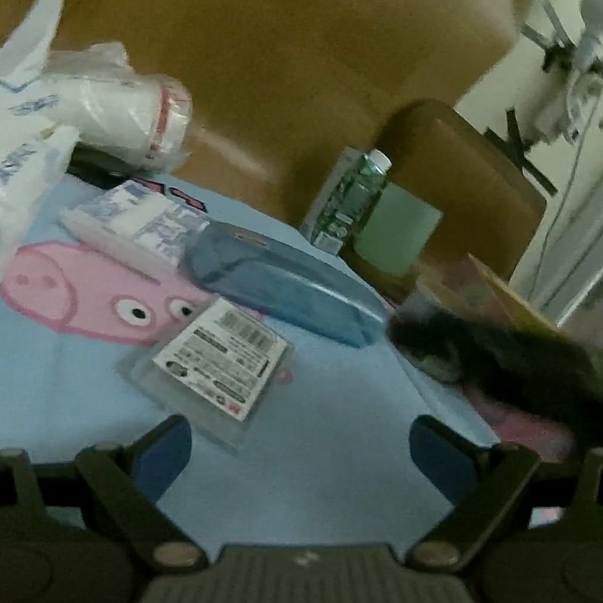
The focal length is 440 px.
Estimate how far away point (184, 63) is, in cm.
38.7
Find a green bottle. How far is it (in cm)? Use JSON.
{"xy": [345, 198], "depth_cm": 47.0}
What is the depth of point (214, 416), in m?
0.17
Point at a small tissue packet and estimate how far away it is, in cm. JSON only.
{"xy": [136, 221], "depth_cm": 24.2}
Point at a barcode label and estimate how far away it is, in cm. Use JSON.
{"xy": [220, 366], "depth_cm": 19.1}
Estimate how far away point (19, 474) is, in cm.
7.3
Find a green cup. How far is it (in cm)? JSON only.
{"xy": [398, 233], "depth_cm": 51.9}
